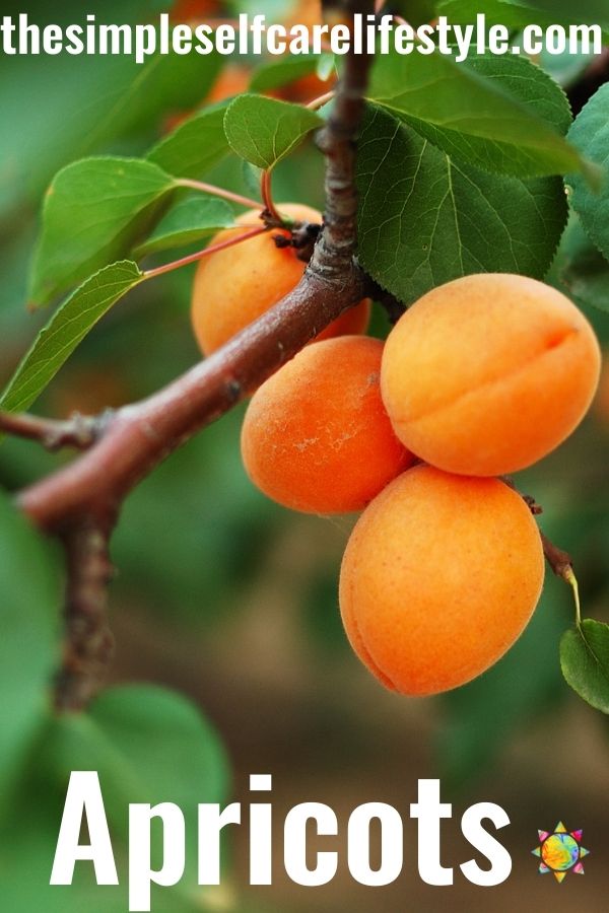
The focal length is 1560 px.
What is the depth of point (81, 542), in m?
0.42
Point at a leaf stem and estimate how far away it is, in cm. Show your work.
Position in the image: (203, 253)
Edges: (144, 277), (267, 227)
Span in pixels = √((267 - 144)² + (277 - 227)²) = 133 px
Physical span ≈ 2.9 cm
Distance = focal length · physical span / span in pixels = 1560 · 2.9 / 133 = 34.0 cm
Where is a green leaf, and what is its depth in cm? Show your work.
Position in the image: (480, 110)
Edges: (373, 71), (584, 164)
Span in pixels = √((584 - 373)² + (164 - 71)²) = 231 px
Physical span ≈ 4.4 cm
Distance = focal length · physical span / span in pixels = 1560 · 4.4 / 231 = 29.7 cm
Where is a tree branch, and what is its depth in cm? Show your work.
Position in the image: (233, 359)
Edges: (63, 530), (367, 59)
Span in pixels = √((367 - 63)² + (530 - 59)²) = 561 px
Physical span ≈ 13.0 cm
Distance = focal length · physical span / span in pixels = 1560 · 13.0 / 561 = 36.1 cm
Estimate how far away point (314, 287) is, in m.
0.34
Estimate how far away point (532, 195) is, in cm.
34.4
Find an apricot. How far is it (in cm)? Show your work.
Position in the image: (440, 579)
Edges: (389, 687), (486, 480)
Span in pixels = √((486 - 389)² + (687 - 480)²) = 229 px
Physical span ≈ 4.7 cm
Distance = focal length · physical span / span in pixels = 1560 · 4.7 / 229 = 32.0 cm
